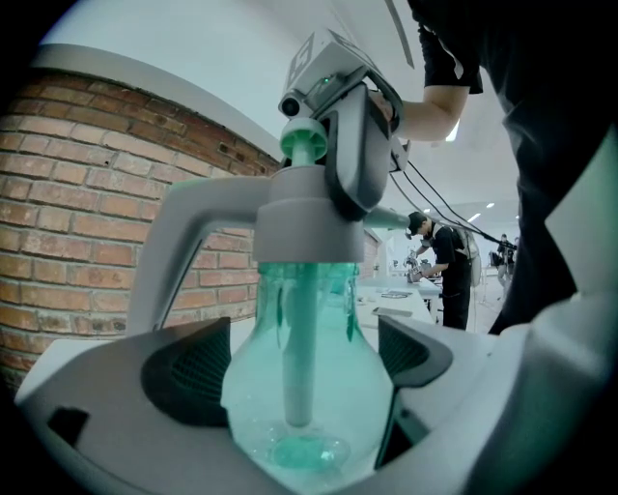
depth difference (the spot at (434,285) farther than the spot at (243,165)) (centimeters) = 57.2
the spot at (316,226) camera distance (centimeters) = 6.3
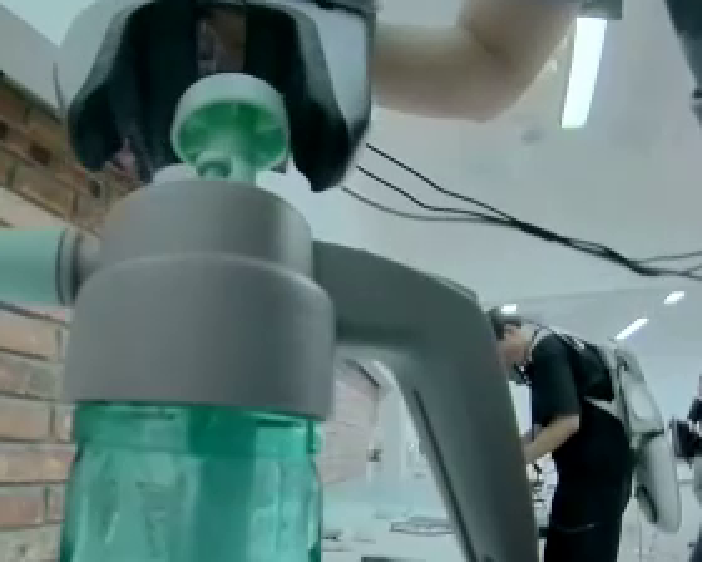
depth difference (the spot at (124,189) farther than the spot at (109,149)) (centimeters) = 52.5
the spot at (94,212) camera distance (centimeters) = 54.1
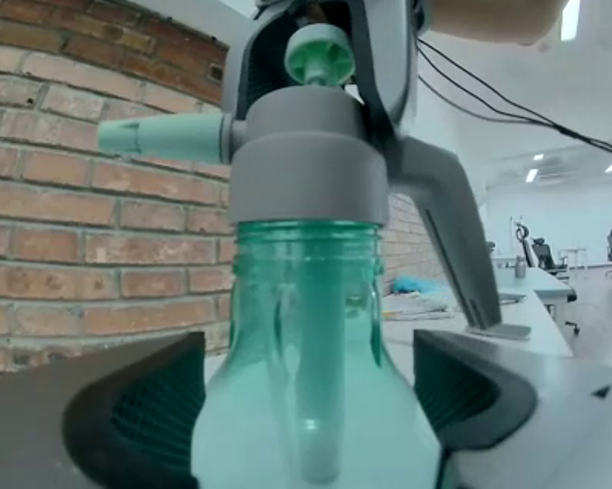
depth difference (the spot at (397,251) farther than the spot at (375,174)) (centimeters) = 101.8
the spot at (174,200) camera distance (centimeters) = 39.8
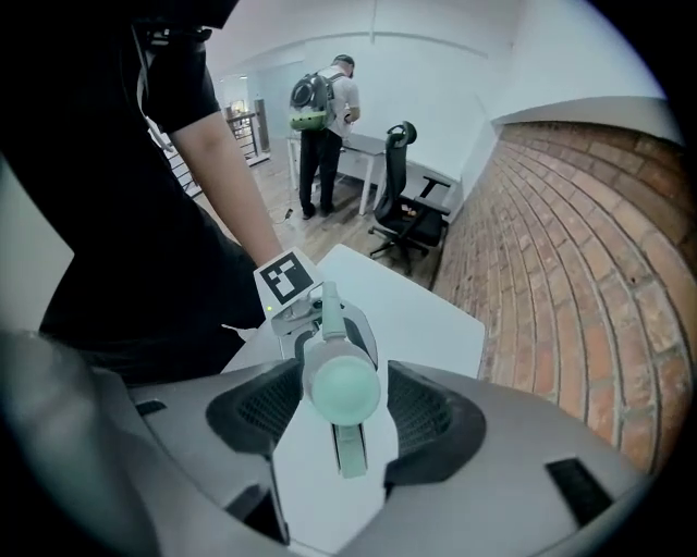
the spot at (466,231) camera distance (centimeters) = 112.1
